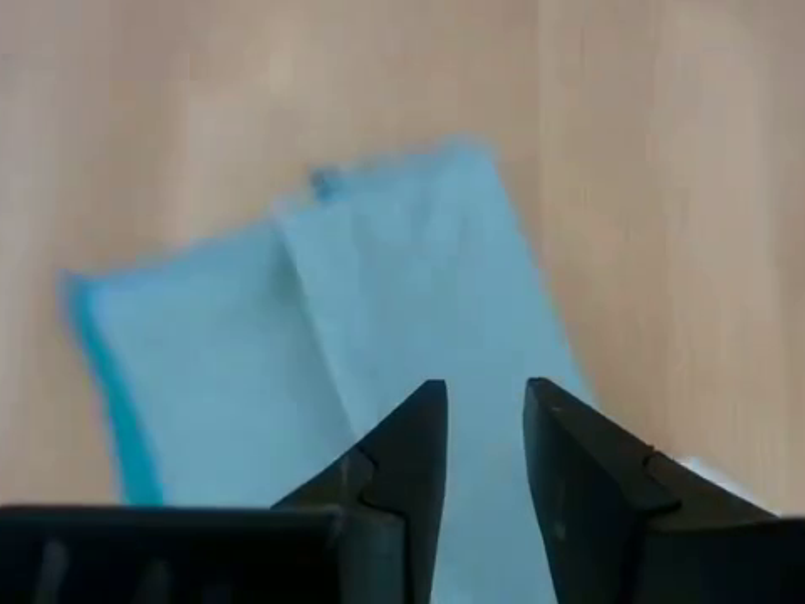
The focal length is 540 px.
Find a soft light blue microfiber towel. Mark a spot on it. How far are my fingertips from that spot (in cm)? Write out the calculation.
Where the fingertips would meet: at (486, 402), depth ~ 11.0 cm
Soft light blue microfiber towel: at (260, 341), depth ~ 18.8 cm
Forward = object depth - fingertip depth = 18.8 - 11.0 = 7.8 cm
Right of the fingertips ~ -7.1 cm
Down from the fingertips ~ -0.7 cm
Total distance = sqrt(forward**2 + right**2 + down**2) = sqrt(7.8**2 + (-7.1)**2 + (-0.7)**2) = 10.6 cm
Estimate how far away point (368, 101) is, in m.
0.205
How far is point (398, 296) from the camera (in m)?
0.193
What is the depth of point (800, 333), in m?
0.201
